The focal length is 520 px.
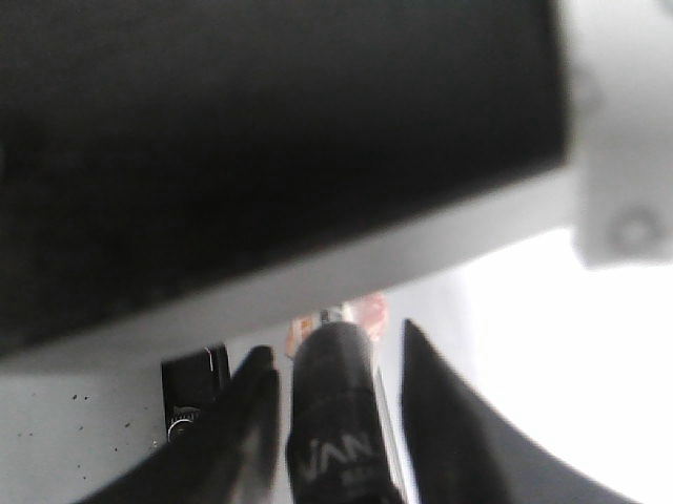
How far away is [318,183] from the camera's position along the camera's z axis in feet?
0.444

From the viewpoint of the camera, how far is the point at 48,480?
0.583 meters

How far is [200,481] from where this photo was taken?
0.066m

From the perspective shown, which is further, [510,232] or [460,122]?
[510,232]

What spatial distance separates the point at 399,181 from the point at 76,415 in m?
0.651

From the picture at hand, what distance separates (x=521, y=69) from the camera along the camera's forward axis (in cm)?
15.1

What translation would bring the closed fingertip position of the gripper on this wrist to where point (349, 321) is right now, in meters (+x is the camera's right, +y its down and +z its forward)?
(0.001, -0.011, 0.014)

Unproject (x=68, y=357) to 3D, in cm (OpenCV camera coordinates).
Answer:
(-8.3, 3.7, 16.3)

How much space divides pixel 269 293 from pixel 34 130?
0.079 metres

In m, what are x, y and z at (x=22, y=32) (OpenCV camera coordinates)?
(-0.057, -0.038, 0.095)

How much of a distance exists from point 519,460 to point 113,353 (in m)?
0.139

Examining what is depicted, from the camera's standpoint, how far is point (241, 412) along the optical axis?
84 mm

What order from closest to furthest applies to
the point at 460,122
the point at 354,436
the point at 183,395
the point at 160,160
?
the point at 354,436 < the point at 160,160 < the point at 460,122 < the point at 183,395

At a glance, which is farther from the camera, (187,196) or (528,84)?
(528,84)

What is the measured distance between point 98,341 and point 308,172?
0.283 ft

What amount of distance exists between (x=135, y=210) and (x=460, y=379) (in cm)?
8.6

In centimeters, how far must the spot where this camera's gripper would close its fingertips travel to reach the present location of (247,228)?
5.0

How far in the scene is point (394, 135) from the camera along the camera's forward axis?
0.133 metres

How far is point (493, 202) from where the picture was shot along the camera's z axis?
6.67 inches

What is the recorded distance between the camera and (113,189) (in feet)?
0.399

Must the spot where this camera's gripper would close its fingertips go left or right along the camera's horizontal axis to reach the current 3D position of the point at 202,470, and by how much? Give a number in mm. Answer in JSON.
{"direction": "left", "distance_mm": 20}

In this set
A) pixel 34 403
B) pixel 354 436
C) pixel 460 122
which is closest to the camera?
pixel 354 436

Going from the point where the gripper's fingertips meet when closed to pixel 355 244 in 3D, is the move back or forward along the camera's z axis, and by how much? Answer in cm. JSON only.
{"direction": "forward", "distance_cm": 4.1}

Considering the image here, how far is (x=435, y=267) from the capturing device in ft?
0.602

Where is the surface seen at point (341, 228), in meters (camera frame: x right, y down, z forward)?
(0.002, -0.003, 0.150)

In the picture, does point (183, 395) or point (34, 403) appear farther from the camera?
point (183, 395)

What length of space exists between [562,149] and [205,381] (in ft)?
2.931
